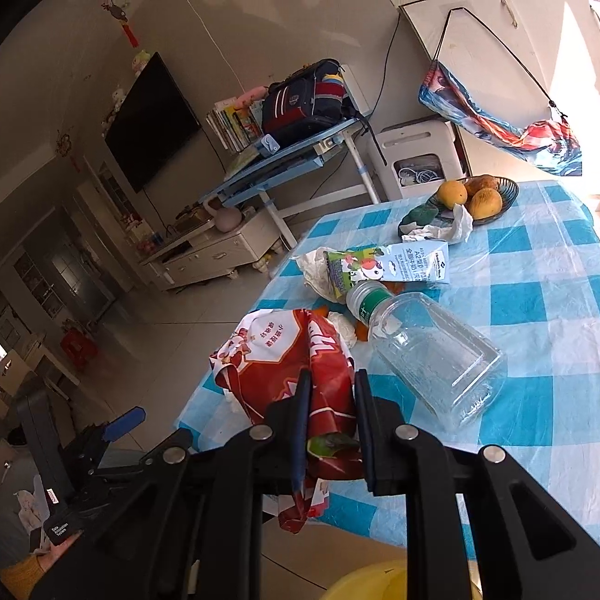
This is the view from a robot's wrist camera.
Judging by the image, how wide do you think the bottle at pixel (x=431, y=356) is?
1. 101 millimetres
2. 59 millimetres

2.

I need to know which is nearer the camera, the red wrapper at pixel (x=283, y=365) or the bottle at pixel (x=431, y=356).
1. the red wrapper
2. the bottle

1.

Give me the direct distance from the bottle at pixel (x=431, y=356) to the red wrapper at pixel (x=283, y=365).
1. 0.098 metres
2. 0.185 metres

1.

